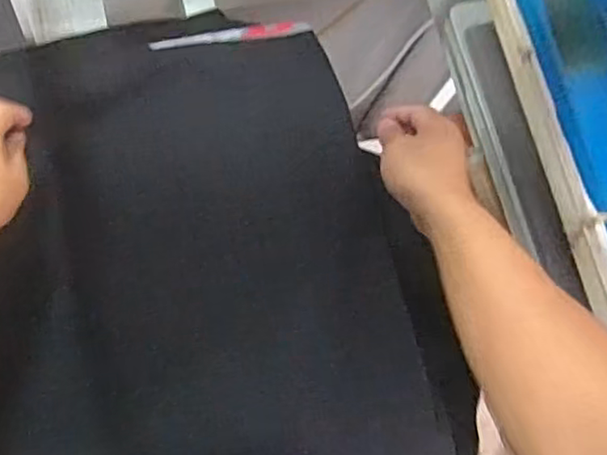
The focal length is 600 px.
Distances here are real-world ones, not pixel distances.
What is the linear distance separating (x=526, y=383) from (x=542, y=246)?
26.5 centimetres

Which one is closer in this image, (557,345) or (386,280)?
(557,345)

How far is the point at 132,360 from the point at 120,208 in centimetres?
13.8

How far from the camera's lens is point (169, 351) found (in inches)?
20.10

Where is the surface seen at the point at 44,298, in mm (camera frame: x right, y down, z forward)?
(-232, 62, 496)

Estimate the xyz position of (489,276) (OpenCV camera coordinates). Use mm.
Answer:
(122, 36, 443)

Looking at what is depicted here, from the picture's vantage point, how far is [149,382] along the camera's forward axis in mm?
500

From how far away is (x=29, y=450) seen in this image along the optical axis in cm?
45.7

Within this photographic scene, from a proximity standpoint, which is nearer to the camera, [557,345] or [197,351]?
[557,345]

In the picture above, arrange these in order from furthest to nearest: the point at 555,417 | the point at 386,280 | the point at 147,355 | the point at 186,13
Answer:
the point at 186,13 → the point at 386,280 → the point at 147,355 → the point at 555,417

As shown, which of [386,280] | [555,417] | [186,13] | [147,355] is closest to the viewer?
[555,417]

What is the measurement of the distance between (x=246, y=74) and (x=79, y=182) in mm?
195

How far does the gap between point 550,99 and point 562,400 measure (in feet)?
0.875

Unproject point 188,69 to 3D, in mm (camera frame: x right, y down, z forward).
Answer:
(-114, -150, 582)

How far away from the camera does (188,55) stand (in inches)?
23.58

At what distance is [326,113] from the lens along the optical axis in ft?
2.000

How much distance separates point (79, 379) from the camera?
48.6 centimetres

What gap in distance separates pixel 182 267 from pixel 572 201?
32.2 centimetres

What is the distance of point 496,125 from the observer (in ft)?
2.235

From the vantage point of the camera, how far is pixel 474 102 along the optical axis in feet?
2.318

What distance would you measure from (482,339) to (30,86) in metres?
0.425

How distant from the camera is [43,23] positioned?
721mm

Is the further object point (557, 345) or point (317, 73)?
point (317, 73)
